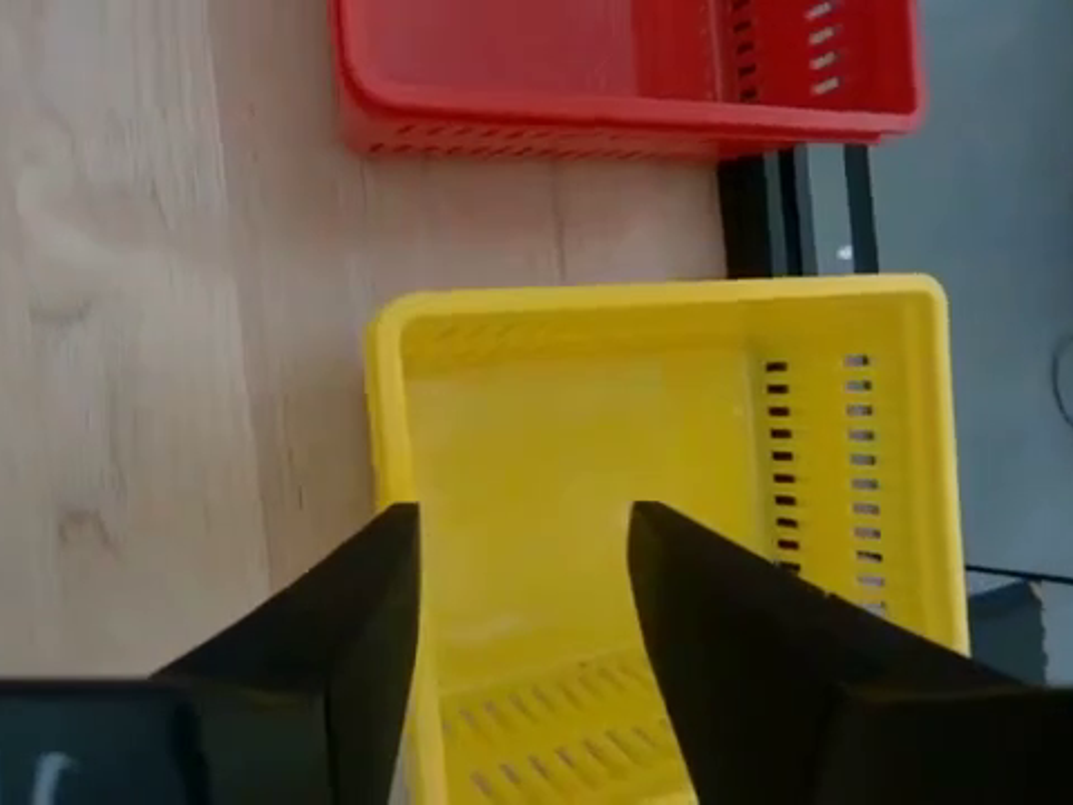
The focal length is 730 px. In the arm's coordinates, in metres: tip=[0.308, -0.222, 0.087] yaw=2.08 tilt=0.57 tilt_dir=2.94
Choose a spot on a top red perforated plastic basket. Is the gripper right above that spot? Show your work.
Top red perforated plastic basket: pixel (711, 79)
Where the gripper would land: (357, 500)
Offset right in the picture ≈ 0.104 m
Offset up in the picture ≈ 0.127 m
Picture right, in the arm's axes = (cos(yaw), sin(yaw)) = (cos(2.08), sin(2.08)) = (-0.487, 0.873)
Picture up, in the arm's axes = (-sin(yaw), cos(yaw)) = (-0.873, -0.487)
Move = offset right × picture right + offset up × picture up = 0.104 × (-0.487, 0.873) + 0.127 × (-0.873, -0.487) = (-0.162, 0.029) m
Target = tip + move = (0.308, -0.222) + (-0.162, 0.029) = (0.146, -0.193) m
Length of the move = √((-0.162)² + 0.029²) = 0.165 m
Lined up (within 0.02 m)? 0.165 ≥ 0.02, so no
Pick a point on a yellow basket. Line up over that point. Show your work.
Yellow basket: pixel (736, 401)
Where the gripper would land: (357, 500)
Offset right in the picture ≈ 0.117 m
Offset up in the picture ≈ 0.030 m
Picture right, in the arm's axes = (cos(yaw), sin(yaw)) = (cos(2.08), sin(2.08)) = (-0.487, 0.873)
Picture up, in the arm's axes = (-sin(yaw), cos(yaw)) = (-0.873, -0.487)
Move = offset right × picture right + offset up × picture up = 0.117 × (-0.487, 0.873) + 0.030 × (-0.873, -0.487) = (-0.083, 0.088) m
Target = tip + move = (0.308, -0.222) + (-0.083, 0.088) = (0.225, -0.134) m
Length of the move = √((-0.083)² + 0.088²) = 0.121 m
Lined up before the move (within 0.02 m)? 0.121 ≥ 0.02, so no
